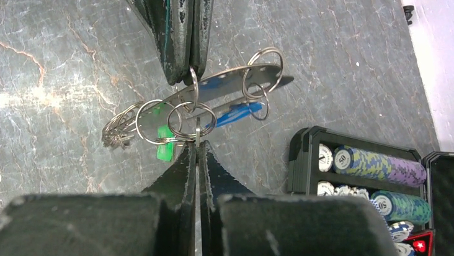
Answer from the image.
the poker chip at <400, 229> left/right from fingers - Right: 0.26 m.
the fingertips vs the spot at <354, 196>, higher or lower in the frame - Higher.
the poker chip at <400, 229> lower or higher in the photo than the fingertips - Lower.
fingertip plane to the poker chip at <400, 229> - 0.02 m.
